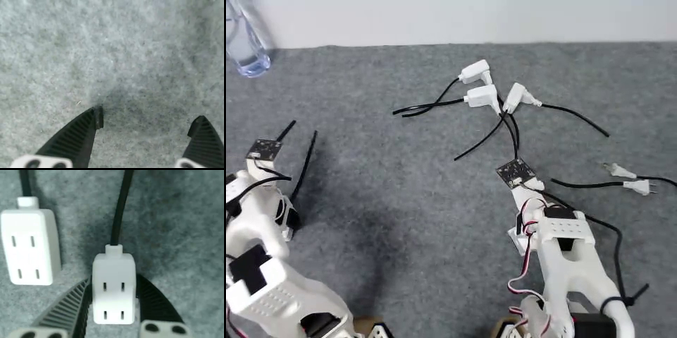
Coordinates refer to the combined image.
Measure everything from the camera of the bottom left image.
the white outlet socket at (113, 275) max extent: 5.6 centimetres.
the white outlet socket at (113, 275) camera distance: 10.2 centimetres.
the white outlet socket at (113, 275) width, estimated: 2.9 centimetres.
